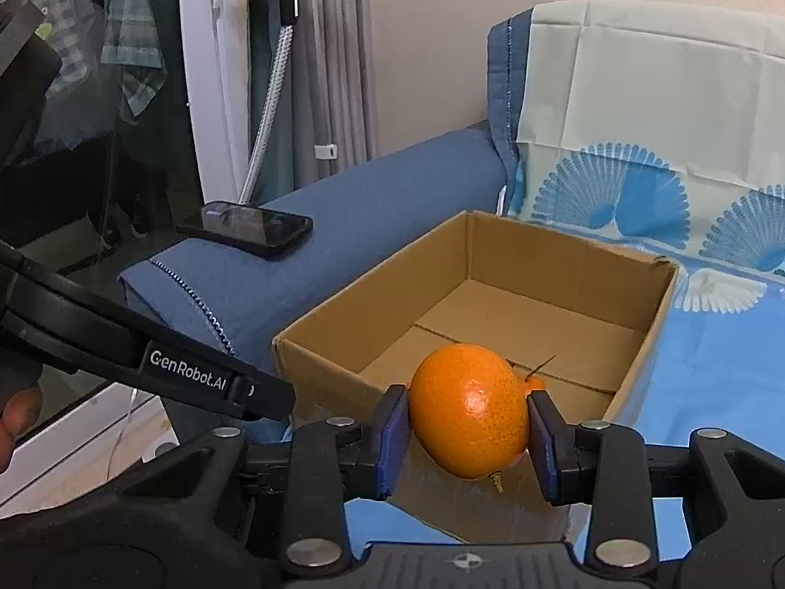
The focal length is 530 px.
How wide is the orange oval fruit at (468, 413) where the fingers would close on it? Round it.
Answer: about 3 cm
How far back from the lens is the orange oval fruit at (468, 413)? Round it.
Answer: about 12 cm
Not the pixel distance, the real one: how far is the black phone at (262, 232) from the orange oval fruit at (468, 413)? Round it.
Answer: about 46 cm
Depth check: which is nearer the camera, the box or the black phone?
Answer: the black phone
